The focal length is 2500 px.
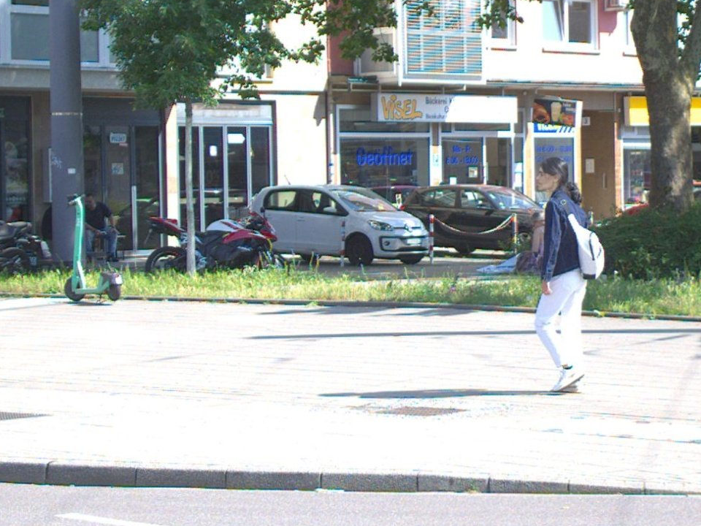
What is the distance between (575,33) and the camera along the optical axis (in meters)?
62.0

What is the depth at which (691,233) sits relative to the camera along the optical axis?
35.7m

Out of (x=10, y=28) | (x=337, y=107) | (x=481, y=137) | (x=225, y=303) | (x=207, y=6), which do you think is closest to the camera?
(x=225, y=303)

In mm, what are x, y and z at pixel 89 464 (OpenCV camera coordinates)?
(-1373, 1054, 13171)

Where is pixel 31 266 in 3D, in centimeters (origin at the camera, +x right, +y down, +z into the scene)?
(-398, 4, 3121)

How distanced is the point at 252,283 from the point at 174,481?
15470 millimetres

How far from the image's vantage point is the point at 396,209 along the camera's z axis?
4540 cm

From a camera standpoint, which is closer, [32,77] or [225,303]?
[225,303]

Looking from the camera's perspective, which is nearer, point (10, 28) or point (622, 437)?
point (622, 437)

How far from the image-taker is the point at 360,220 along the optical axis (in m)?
45.2

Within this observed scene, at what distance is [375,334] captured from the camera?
22251mm

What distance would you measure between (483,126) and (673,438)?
47.2m

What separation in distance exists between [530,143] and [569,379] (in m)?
39.6

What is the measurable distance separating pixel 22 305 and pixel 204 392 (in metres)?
8.96

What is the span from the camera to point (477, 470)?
42.8 feet

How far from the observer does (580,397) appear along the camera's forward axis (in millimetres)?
17264

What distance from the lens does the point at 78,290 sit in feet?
93.2

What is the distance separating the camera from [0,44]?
43511 mm

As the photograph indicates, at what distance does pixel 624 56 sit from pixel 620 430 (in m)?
45.7

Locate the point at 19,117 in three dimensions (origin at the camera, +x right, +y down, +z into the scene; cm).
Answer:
(-613, -266, 4635)

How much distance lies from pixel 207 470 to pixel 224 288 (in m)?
14.4

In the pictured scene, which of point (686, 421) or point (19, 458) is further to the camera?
point (686, 421)

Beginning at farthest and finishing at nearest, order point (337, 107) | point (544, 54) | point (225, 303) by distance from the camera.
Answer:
point (544, 54) > point (337, 107) > point (225, 303)
